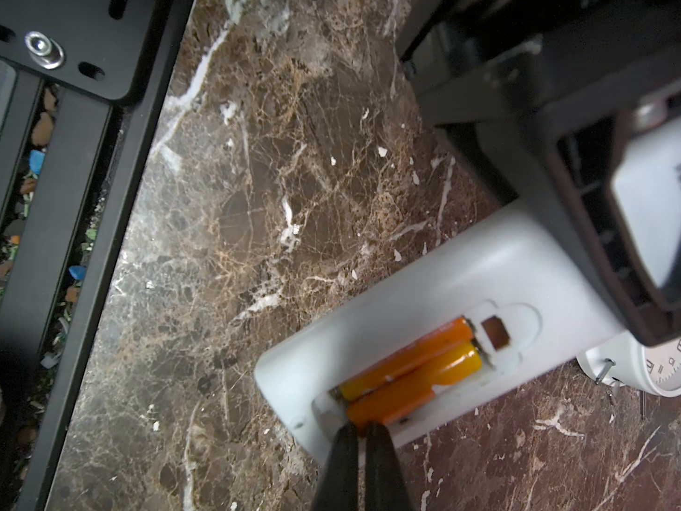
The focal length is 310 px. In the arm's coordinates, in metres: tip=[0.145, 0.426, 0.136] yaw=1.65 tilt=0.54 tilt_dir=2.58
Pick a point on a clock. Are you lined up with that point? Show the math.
Clock: pixel (662, 371)
Spot straight below the gripper: (292, 336)
Offset right in the picture ≈ 0.314 m
Offset up in the picture ≈ -0.046 m
Picture right, in the arm's axes = (cos(yaw), sin(yaw)) = (cos(1.65), sin(1.65)) = (-0.079, 0.997)
Picture up, in the arm's axes = (-sin(yaw), cos(yaw)) = (-0.997, -0.079)
Move = offset right · picture right + offset up · picture up = 0.314 · (-0.079, 0.997) + (-0.046) · (-0.997, -0.079) = (0.021, 0.317) m
Target = tip + move = (0.145, 0.426) + (0.021, 0.317) = (0.166, 0.743) m
Distance to move = √(0.021² + 0.317²) = 0.318 m
Lined up (within 0.02 m)? 0.318 ≥ 0.02, so no
